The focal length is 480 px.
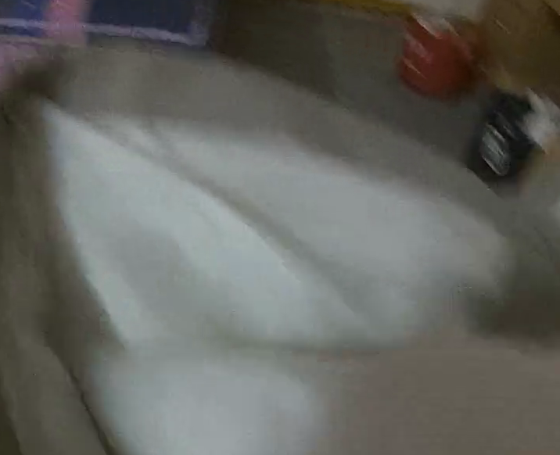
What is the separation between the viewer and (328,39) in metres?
1.965

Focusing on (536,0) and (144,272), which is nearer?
(144,272)

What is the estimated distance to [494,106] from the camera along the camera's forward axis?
1343 millimetres

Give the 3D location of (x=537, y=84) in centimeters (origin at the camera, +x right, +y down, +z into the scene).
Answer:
(95.8, -50.9, 152.8)

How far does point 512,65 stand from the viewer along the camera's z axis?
1536mm

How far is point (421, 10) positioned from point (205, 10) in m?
1.768

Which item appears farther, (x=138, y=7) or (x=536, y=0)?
(x=536, y=0)

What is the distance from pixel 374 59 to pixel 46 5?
1.408 metres

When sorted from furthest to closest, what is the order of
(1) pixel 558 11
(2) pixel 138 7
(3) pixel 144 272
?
1. (1) pixel 558 11
2. (2) pixel 138 7
3. (3) pixel 144 272

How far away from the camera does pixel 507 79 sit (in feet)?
5.085

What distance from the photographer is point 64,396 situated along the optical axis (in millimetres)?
105

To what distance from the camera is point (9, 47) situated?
0.868 meters

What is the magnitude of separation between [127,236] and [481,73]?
1.955 m

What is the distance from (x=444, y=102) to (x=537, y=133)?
65.0 cm

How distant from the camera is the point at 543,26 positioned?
4.443ft

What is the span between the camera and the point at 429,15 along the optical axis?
5.737 feet

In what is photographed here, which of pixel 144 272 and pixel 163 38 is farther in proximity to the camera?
pixel 163 38

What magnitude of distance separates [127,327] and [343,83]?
5.675 ft

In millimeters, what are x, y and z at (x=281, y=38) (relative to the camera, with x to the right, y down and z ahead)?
(25, -776, 1893)

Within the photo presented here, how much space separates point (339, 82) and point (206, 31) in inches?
36.76

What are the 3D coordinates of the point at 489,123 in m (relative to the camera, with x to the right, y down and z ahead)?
(0.652, -0.315, 1.365)

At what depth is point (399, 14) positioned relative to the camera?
2280 mm

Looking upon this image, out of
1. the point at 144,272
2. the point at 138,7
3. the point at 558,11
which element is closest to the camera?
the point at 144,272
